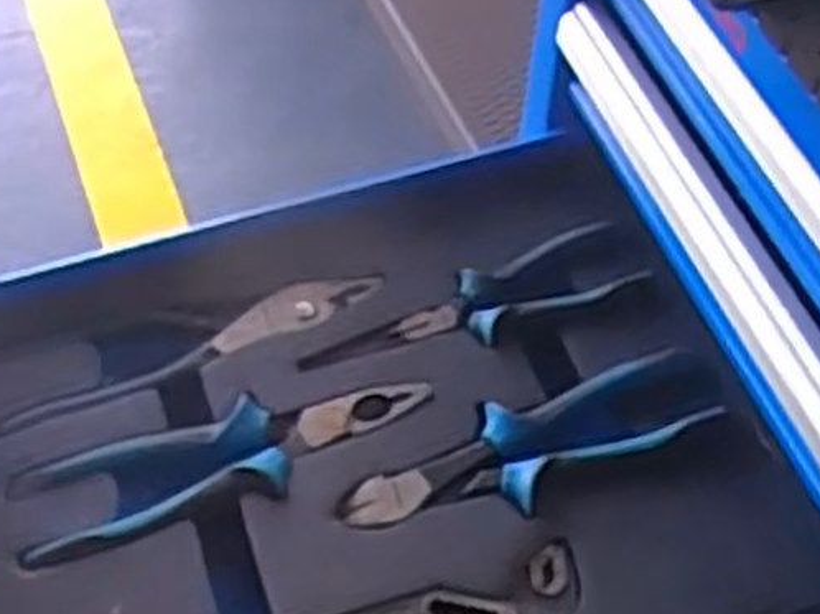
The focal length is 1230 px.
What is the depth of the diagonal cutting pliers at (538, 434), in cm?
60.9
